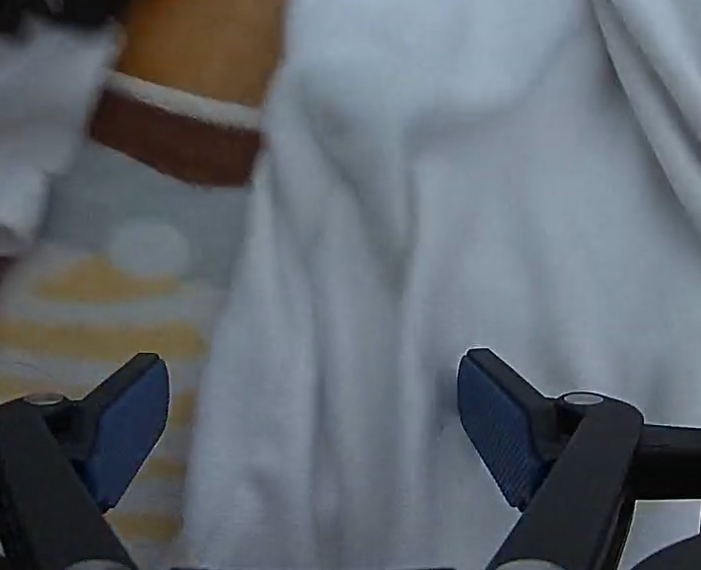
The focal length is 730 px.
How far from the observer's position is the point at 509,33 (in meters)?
0.163

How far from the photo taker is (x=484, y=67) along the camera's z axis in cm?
15.8

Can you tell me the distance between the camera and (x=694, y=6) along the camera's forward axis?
158 mm

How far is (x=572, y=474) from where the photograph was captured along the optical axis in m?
0.079

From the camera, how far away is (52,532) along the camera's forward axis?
65 millimetres

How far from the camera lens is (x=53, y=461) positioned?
7.8cm

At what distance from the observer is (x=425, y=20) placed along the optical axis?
16.4 centimetres

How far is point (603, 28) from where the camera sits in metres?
0.161

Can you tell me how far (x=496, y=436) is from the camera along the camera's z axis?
10.9cm
